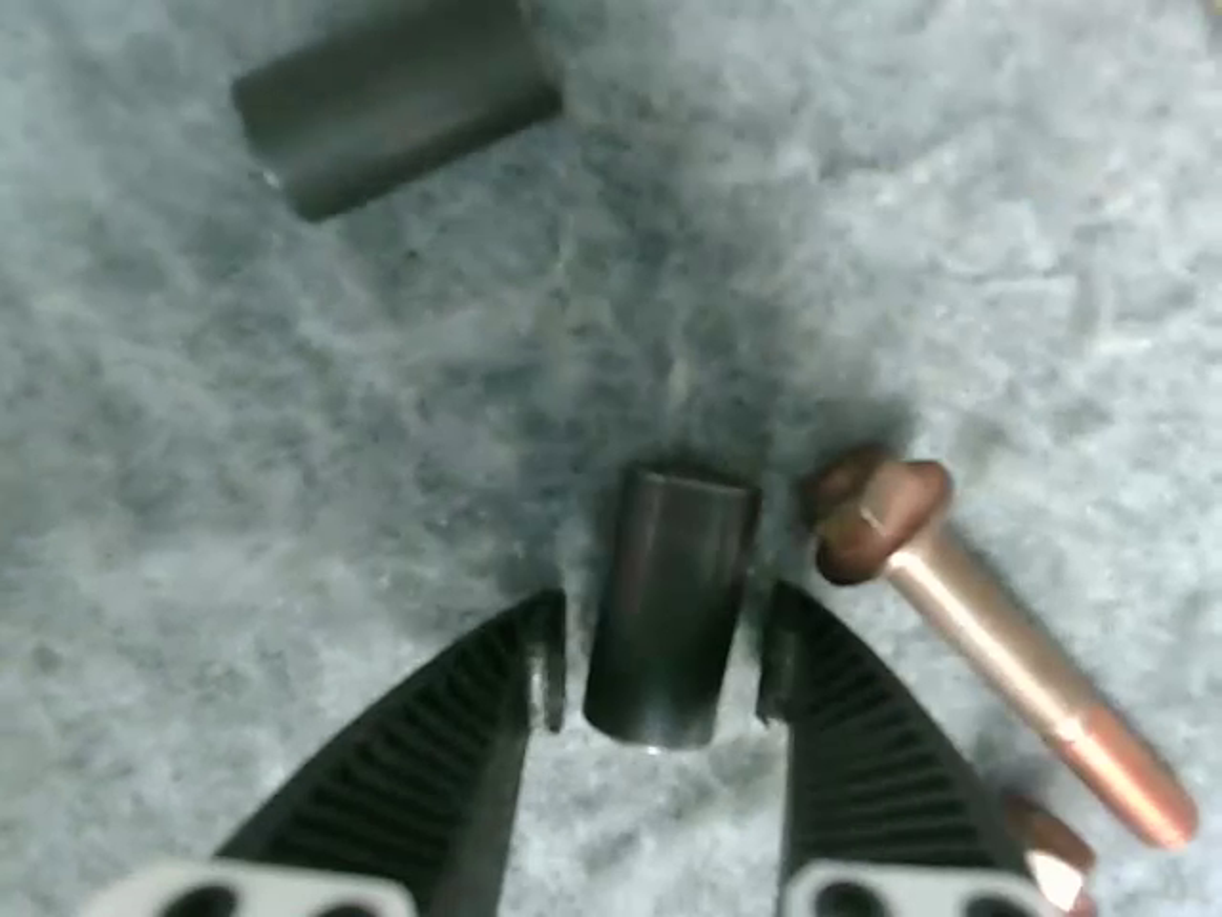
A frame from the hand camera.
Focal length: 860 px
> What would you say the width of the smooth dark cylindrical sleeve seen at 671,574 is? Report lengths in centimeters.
2.0 centimeters
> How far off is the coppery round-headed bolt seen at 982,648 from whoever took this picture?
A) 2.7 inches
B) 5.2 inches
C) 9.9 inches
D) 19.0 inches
B) 5.2 inches
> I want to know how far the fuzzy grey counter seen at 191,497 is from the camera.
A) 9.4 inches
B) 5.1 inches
B) 5.1 inches
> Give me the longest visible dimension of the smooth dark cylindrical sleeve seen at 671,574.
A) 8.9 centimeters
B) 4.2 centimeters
B) 4.2 centimeters
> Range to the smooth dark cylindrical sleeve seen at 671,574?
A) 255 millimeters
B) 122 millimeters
B) 122 millimeters
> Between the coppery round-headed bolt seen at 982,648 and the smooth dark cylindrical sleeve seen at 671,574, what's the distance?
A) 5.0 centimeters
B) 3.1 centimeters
A) 5.0 centimeters
